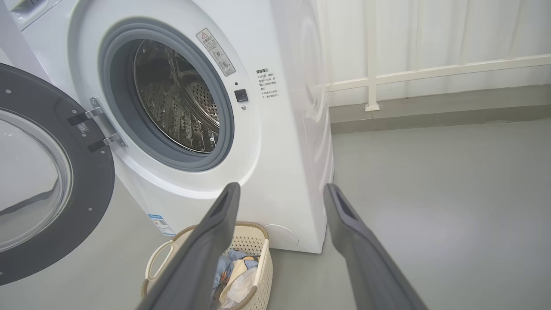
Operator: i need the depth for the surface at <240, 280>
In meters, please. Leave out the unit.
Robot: 0.475
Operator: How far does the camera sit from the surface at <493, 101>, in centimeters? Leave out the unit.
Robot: 94.0
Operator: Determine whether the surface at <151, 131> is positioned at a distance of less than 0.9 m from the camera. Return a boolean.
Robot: true
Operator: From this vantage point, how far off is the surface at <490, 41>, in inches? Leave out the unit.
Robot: 35.2
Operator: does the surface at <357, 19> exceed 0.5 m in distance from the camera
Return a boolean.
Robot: true
